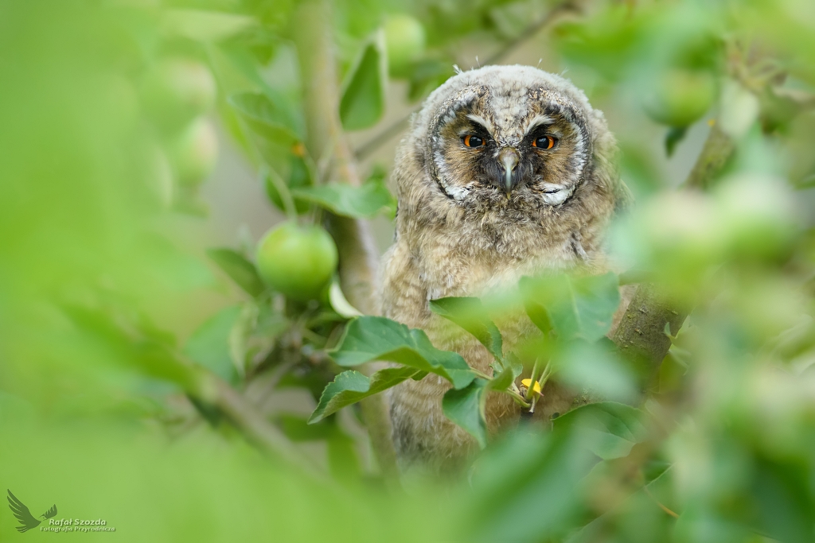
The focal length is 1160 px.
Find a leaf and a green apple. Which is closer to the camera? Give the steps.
Leaf: at (398, 350), depth ≈ 48.8 cm
Green apple: at (297, 260), depth ≈ 67.4 cm
Compare the depths: 48.8 < 67.4
Closer: leaf
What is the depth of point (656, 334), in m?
0.539
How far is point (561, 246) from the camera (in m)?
0.714
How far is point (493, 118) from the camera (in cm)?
74.0
